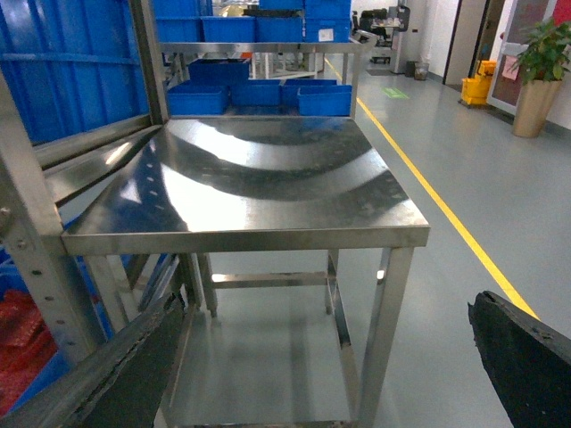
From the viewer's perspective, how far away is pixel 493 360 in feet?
0.293

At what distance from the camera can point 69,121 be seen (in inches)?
29.27

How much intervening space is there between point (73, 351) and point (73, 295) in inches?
4.58

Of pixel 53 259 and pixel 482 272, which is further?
pixel 482 272

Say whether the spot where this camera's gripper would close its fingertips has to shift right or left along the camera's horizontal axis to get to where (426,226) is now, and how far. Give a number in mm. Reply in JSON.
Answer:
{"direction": "right", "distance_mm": 193}

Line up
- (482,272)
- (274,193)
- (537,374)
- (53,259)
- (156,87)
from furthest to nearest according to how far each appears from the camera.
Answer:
(482,272)
(156,87)
(274,193)
(53,259)
(537,374)

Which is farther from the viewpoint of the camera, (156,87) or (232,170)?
(156,87)

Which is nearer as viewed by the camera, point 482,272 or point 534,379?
point 534,379

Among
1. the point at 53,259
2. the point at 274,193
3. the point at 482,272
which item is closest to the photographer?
the point at 53,259

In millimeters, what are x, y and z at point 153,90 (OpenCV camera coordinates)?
(-379, -362, 983)

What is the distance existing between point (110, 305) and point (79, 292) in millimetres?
53

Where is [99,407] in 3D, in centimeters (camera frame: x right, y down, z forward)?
(-3.4, 3.3, 6.3)

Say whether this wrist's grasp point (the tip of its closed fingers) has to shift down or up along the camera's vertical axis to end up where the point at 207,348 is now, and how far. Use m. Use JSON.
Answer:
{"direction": "down", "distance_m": 0.443}

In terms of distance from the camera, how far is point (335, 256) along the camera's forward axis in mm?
1324

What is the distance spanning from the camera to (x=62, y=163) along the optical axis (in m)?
0.577

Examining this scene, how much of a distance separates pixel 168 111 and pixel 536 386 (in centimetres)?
112.6

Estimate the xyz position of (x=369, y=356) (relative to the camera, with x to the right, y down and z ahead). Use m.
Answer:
(0.158, 0.273, 0.722)

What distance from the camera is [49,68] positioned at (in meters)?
0.694

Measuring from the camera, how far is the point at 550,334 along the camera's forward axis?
8.0 cm

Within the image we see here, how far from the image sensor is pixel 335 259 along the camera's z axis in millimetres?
1328

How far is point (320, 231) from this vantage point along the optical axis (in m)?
0.534

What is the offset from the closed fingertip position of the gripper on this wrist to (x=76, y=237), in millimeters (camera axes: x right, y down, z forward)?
(-318, 0, 411)

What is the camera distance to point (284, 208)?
592 mm

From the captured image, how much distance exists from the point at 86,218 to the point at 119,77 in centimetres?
52.9

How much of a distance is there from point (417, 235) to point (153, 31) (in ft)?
2.790

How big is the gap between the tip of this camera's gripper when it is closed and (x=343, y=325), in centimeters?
111.4

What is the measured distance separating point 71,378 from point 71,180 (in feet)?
1.947
